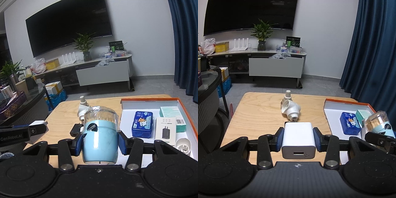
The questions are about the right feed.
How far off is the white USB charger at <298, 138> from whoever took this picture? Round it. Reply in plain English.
5 inches or so.

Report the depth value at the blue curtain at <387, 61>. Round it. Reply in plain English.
The blue curtain at <387, 61> sits about 35 inches away.

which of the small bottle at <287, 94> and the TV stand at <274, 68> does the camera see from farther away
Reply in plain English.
The TV stand is further away.

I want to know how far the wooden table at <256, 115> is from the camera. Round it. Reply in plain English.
That's 15 inches.

